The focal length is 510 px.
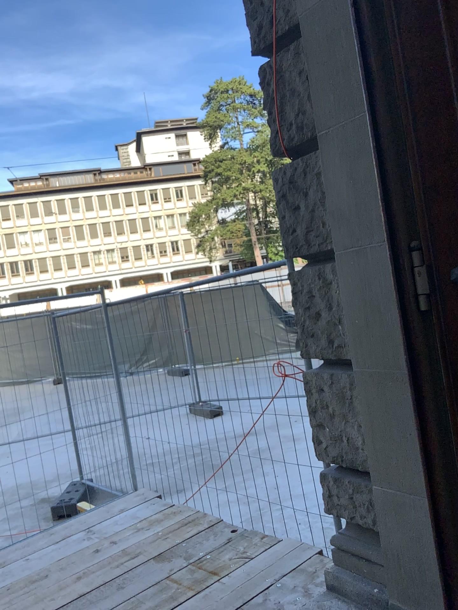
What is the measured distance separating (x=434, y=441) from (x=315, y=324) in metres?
0.89

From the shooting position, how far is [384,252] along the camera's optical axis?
6.50ft

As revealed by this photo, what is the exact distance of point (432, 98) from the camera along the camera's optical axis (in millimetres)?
1608

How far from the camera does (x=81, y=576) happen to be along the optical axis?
10.1 ft

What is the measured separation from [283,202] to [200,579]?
2.09 m

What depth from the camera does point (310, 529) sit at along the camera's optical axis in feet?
12.6

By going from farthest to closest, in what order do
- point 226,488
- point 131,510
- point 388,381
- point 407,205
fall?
point 226,488 → point 131,510 → point 388,381 → point 407,205

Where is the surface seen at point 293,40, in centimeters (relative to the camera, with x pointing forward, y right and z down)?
(225, 29, -114)

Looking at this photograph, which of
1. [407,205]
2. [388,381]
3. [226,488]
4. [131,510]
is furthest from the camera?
[226,488]

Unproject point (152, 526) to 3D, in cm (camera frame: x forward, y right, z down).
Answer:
(359, -53, 161)

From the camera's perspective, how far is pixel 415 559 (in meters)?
1.99

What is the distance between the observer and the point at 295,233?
2.48m

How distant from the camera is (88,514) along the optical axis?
13.1 feet

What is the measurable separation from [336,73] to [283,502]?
11.5ft

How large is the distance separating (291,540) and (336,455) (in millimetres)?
1235

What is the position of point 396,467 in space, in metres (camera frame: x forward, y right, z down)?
(2.03, 0.67, 0.67)

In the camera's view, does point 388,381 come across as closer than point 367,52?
No

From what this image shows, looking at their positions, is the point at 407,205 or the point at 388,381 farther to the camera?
the point at 388,381

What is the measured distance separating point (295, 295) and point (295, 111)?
862 mm

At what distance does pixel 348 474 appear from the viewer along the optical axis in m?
2.39

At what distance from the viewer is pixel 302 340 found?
99.1 inches

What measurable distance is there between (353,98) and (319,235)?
62 centimetres

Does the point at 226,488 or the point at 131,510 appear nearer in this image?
the point at 131,510
